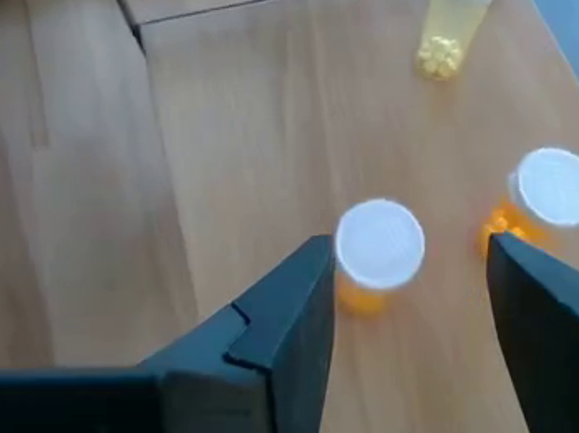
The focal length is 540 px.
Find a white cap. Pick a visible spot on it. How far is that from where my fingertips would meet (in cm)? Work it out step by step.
Where the fingertips would meet: at (420, 254), depth: about 10.9 cm
White cap: at (379, 229), depth: about 15.8 cm
Ahead = object depth - fingertip depth = 15.8 - 10.9 = 4.9 cm
Right of the fingertips: about -0.7 cm
Down from the fingertips: about 0.1 cm
Straight-line distance = sqrt(ahead^2 + right^2 + down^2) = sqrt(4.9^2 + (-0.7)^2 + 0.1^2) = 5.0 cm
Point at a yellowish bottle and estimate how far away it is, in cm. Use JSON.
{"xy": [548, 204], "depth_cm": 16.5}
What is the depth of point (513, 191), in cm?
17.2
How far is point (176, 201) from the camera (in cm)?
21.9
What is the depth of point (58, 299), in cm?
33.4
